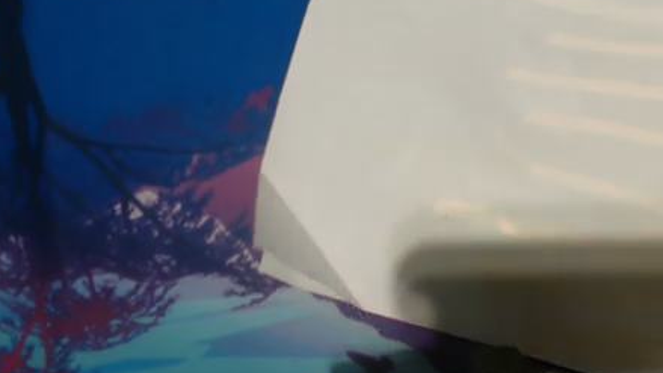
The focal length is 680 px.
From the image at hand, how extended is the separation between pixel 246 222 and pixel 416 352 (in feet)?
0.278

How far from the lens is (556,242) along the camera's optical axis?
224mm

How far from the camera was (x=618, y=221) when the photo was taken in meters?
0.223

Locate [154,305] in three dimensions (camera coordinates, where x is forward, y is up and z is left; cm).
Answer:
(28.1, -4.8, 7.1)

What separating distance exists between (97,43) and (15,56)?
0.033 m

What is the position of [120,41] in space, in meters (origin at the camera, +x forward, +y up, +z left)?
(0.273, 0.056, 0.081)

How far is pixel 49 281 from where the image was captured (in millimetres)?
285

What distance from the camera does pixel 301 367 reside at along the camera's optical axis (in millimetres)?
275

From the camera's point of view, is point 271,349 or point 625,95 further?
point 271,349

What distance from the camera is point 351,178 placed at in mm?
230

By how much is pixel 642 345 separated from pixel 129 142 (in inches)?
8.01

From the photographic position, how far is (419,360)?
26.9 cm

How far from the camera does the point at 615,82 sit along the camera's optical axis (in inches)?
9.06

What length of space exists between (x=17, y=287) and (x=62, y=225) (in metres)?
0.033

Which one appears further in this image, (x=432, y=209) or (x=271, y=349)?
(x=271, y=349)

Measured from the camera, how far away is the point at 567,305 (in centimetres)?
22.4

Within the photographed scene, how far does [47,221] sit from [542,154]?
0.639 feet

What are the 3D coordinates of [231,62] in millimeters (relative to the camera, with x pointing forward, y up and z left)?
(268, 47, 38)

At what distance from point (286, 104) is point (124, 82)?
7.8cm

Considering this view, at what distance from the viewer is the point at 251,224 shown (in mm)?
272

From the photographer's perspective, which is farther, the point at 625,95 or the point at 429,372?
the point at 429,372
